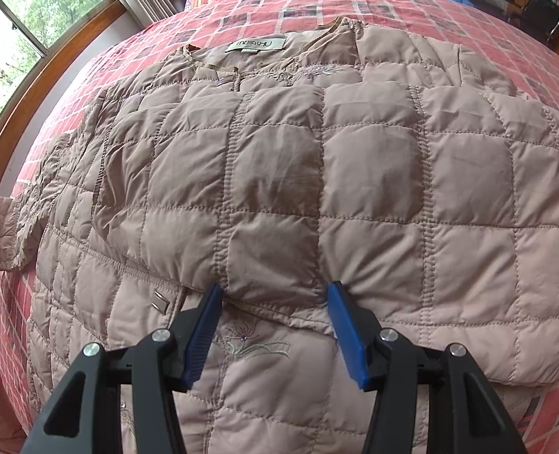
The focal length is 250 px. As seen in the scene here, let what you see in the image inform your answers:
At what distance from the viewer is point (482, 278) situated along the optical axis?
8.6 centimetres

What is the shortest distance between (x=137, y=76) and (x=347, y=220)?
0.27 m

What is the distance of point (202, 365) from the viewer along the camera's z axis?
0.08 meters

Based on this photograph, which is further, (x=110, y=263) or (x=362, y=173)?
(x=110, y=263)

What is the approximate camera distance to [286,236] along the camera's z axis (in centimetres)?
11.5

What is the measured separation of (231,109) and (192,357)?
0.448 ft

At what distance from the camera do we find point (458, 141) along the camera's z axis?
0.334 feet

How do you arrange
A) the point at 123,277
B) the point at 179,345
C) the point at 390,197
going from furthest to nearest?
the point at 123,277 → the point at 390,197 → the point at 179,345

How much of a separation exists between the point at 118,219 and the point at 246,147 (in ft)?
0.35

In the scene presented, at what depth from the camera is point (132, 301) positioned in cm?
14.1

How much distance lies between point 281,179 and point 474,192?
0.331 ft

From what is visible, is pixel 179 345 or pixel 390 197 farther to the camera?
pixel 390 197

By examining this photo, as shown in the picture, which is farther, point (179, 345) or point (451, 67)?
point (451, 67)

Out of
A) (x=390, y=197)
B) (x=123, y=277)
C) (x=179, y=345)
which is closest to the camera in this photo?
(x=179, y=345)

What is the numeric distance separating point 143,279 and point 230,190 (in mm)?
87

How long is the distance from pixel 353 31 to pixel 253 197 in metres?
0.18

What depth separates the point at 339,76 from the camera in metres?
0.15

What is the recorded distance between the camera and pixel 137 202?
14.6 centimetres

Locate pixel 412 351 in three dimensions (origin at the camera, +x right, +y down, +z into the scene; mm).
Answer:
(43, 40, 65)

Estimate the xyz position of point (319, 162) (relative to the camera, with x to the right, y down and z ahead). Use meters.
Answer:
(0.020, -0.032, 0.118)

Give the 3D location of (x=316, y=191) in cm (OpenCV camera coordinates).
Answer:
(1.7, -1.7, 11.6)

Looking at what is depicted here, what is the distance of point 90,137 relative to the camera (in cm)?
20.9

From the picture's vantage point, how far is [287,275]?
112mm
